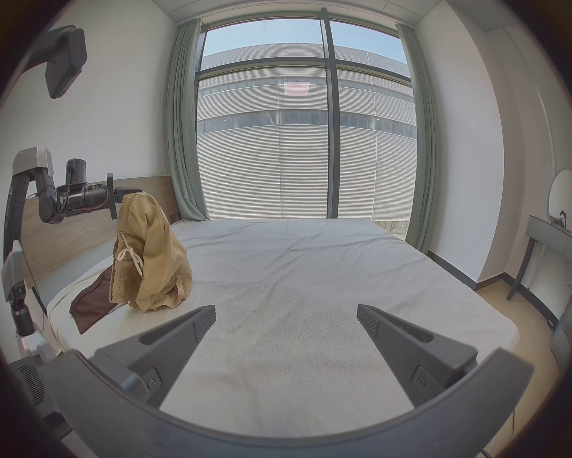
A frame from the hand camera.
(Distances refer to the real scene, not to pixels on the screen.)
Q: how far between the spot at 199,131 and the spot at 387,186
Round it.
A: 2.0 m
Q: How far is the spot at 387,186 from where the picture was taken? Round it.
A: 1.4 m
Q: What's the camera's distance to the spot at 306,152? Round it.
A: 1.4 m
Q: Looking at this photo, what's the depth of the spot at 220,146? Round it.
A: 1.4 m
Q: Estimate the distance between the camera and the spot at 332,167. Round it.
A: 1.4 m
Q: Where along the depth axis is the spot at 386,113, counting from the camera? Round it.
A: 1.2 m
